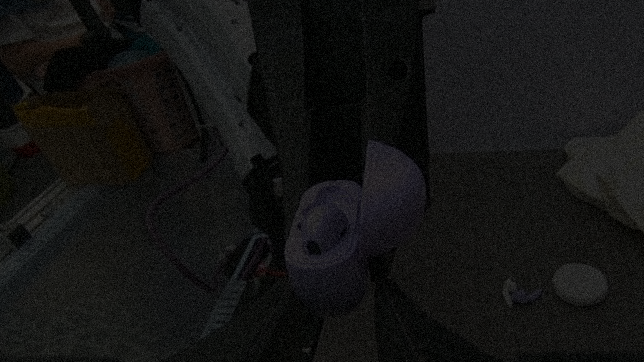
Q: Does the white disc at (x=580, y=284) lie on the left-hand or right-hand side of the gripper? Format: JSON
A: {"estimate": "right"}
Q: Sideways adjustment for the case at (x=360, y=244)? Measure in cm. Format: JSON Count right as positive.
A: {"right_cm": 0.7}
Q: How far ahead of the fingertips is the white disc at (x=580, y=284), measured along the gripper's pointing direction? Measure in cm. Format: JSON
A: {"estimate_cm": 15.5}
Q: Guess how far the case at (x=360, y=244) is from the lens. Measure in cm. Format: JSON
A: {"estimate_cm": 11.5}
